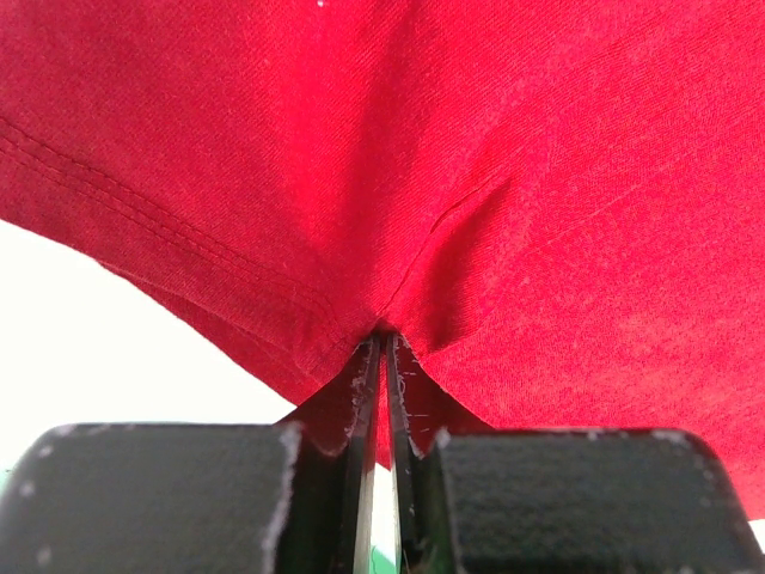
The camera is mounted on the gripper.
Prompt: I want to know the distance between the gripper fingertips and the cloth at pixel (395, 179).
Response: 2.4 inches.

